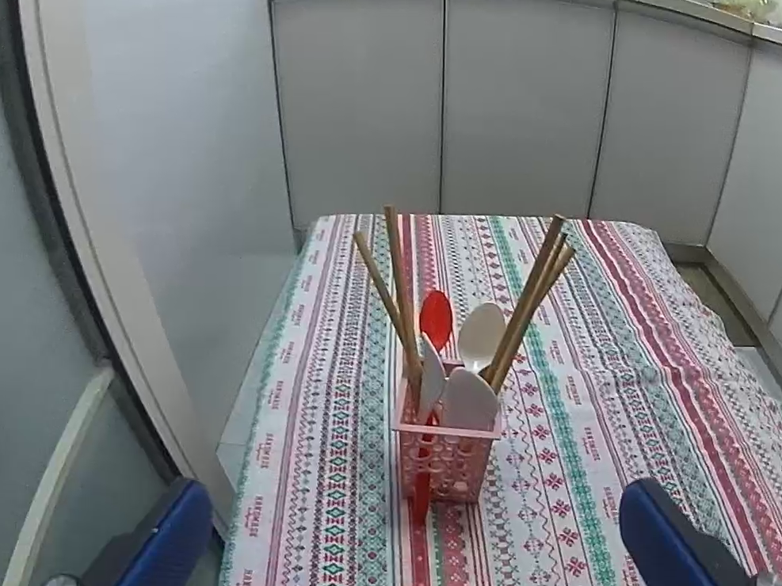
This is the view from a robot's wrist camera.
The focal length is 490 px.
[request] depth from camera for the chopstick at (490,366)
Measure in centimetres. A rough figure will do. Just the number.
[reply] 36
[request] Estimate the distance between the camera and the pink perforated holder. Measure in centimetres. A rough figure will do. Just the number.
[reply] 35
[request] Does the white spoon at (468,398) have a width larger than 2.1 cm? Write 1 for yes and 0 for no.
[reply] 1
